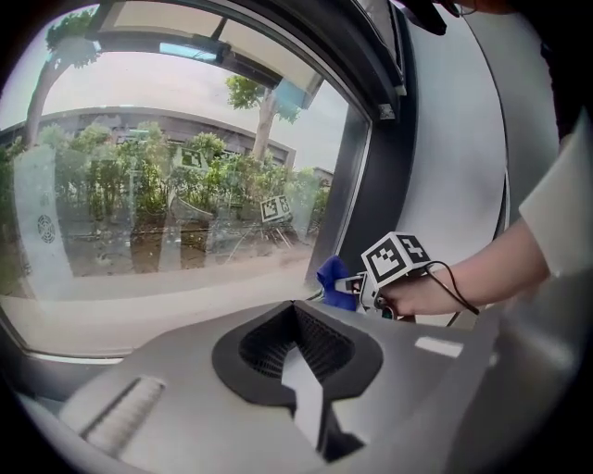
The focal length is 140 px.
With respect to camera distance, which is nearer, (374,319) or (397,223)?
(374,319)

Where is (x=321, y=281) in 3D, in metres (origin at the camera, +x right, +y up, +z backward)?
(0.062, -0.108, -0.318)

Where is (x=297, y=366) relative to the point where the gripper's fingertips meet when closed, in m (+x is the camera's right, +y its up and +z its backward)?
(0.000, -0.247, -0.144)

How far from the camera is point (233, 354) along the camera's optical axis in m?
0.046

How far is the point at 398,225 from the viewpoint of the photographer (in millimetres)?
310

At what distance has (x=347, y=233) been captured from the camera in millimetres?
383

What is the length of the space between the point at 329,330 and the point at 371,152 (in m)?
0.410

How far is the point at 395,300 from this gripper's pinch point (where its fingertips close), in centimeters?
15.7

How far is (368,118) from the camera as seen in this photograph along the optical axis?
288 mm

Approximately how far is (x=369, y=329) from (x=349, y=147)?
1.353ft

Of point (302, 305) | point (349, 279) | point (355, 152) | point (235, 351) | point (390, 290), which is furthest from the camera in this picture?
point (355, 152)

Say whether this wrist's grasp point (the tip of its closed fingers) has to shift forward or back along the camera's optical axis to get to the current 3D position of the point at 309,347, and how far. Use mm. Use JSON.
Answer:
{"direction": "back", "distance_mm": 24}

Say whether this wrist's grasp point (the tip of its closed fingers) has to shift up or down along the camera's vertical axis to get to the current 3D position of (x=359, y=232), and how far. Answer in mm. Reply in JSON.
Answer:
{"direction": "up", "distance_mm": 63}

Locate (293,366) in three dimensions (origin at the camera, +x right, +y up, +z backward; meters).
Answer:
(-0.003, -0.298, -0.252)

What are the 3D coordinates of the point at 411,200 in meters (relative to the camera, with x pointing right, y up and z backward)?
(0.290, 0.089, -0.282)

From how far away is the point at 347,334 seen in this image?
0.199ft

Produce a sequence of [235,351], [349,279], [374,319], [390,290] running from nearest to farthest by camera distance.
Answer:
[235,351]
[374,319]
[390,290]
[349,279]

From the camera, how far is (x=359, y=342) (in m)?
0.054

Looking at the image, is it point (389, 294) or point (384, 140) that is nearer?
point (389, 294)

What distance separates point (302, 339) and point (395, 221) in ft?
1.132

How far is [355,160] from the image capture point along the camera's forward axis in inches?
13.40

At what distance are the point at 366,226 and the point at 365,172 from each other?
14.4 centimetres

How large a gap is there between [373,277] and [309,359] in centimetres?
14.6

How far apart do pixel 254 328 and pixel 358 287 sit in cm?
21.8

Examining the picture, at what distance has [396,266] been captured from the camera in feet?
0.523

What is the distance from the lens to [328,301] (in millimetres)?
316

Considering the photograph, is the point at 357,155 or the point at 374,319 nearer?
the point at 374,319
